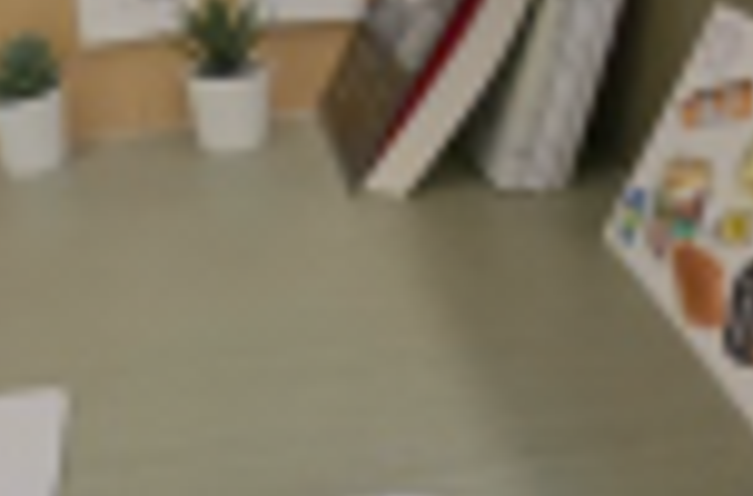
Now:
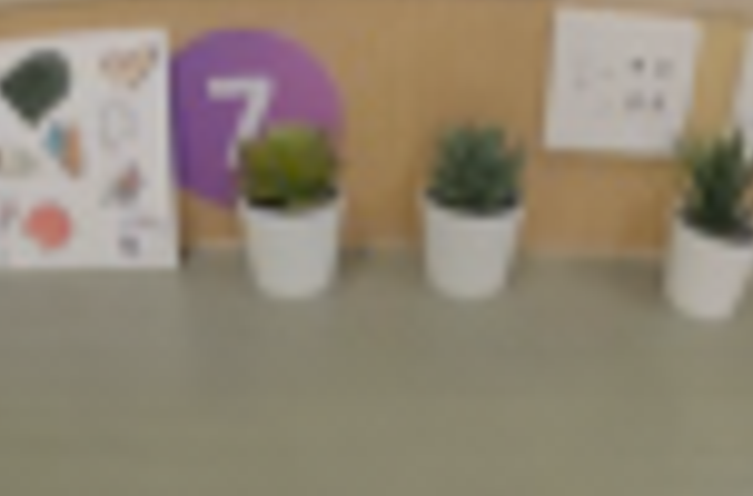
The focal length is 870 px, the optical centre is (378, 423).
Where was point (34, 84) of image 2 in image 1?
out of view
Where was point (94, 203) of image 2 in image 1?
out of view
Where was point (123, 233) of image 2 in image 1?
out of view
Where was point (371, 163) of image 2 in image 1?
out of view
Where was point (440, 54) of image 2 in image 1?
out of view
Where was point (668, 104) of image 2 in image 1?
out of view
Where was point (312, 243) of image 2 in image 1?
out of view
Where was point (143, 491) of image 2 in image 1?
out of view
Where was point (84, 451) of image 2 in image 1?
out of view
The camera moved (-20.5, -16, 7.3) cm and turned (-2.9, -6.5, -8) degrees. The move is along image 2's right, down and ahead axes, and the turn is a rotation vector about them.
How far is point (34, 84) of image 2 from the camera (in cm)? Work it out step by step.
In image 1: out of view, so can't triangulate
Depth ≈ 46.5 cm
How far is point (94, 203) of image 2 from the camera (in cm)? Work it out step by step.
In image 1: out of view, so can't triangulate
Depth ≈ 50.5 cm
